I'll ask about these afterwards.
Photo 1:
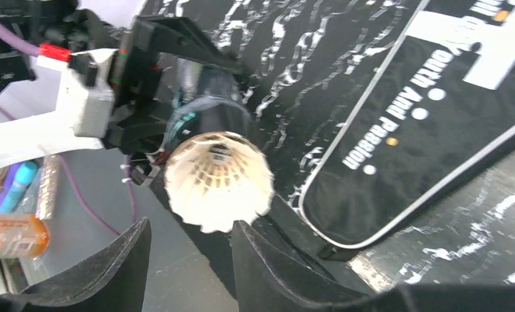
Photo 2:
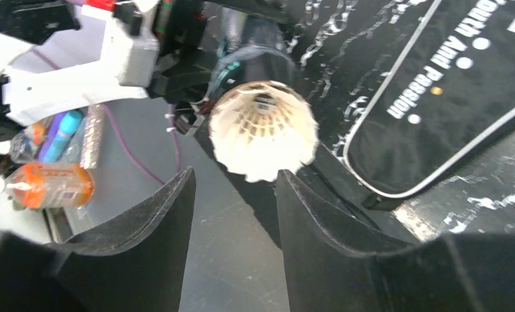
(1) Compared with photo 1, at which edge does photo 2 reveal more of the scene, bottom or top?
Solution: bottom
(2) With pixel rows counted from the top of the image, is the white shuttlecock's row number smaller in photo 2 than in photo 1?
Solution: yes
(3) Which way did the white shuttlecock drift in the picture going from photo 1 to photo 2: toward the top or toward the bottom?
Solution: toward the top
